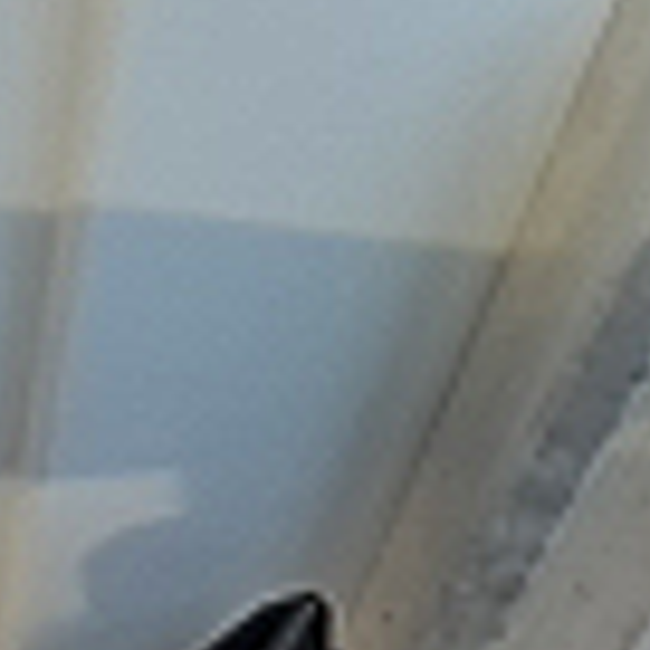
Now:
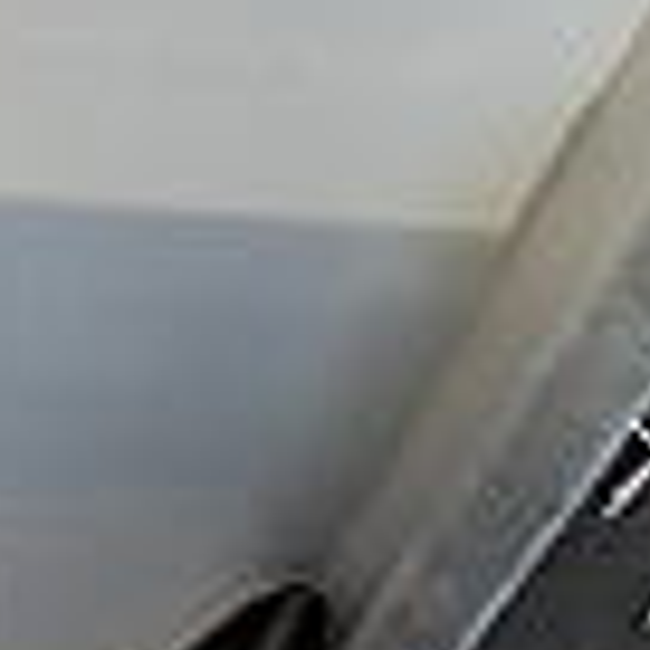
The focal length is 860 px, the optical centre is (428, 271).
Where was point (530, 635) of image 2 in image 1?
out of view
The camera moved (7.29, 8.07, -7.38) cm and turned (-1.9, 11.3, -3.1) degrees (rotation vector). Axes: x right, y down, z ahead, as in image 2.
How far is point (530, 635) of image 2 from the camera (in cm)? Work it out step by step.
Match in image 1: out of view, so can't triangulate
Depth by eye ≈ 156.9 cm
